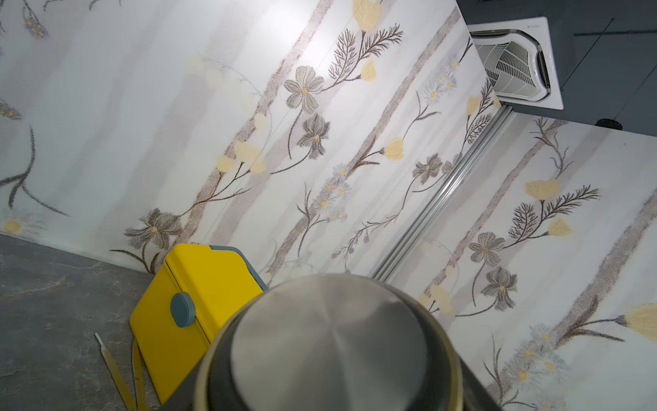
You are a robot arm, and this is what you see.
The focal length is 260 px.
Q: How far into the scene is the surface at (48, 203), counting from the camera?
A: 18.1 inches.
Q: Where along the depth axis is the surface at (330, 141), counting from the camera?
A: 26.4 inches.
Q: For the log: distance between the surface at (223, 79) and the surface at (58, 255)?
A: 16.0 inches.
